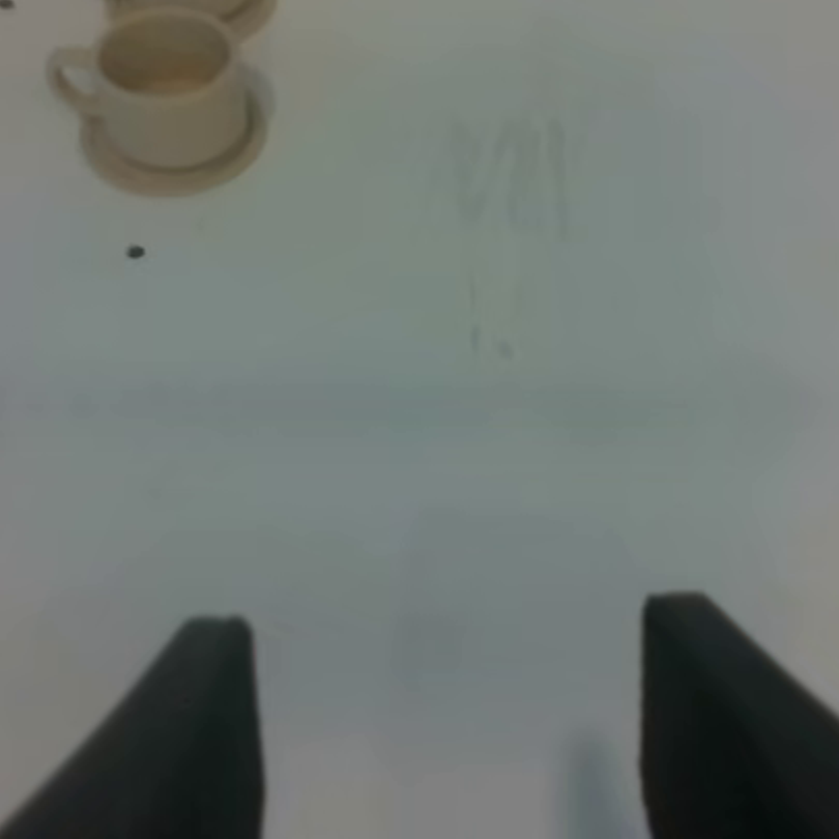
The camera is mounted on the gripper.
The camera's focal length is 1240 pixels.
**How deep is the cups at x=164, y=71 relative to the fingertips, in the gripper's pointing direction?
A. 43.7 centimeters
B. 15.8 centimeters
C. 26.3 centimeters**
A

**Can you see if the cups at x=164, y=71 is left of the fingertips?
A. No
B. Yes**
B

